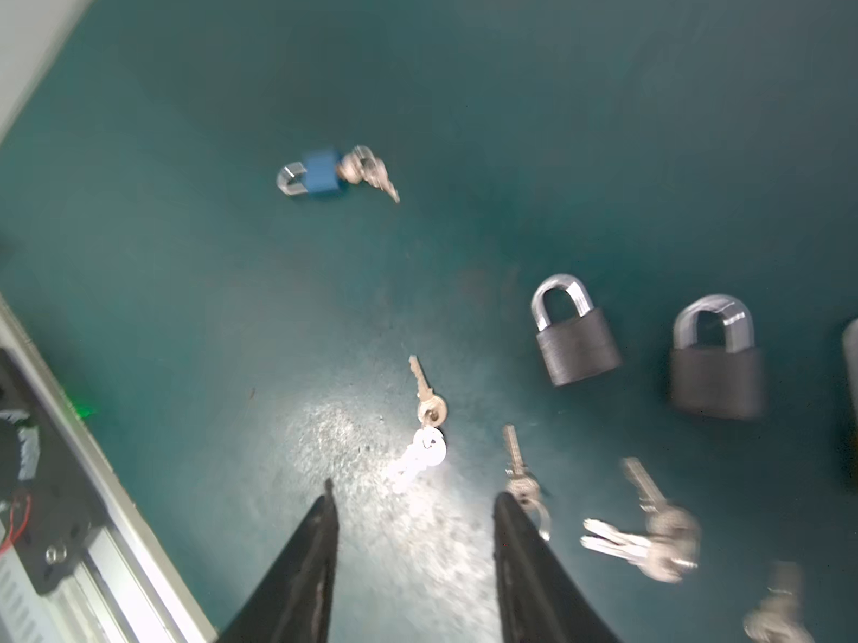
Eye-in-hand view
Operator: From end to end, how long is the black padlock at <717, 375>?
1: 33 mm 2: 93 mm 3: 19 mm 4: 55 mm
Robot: 4: 55 mm
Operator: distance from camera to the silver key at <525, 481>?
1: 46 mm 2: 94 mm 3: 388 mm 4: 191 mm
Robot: 4: 191 mm
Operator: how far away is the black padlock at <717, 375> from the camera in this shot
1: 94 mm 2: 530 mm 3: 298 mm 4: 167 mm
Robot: 4: 167 mm
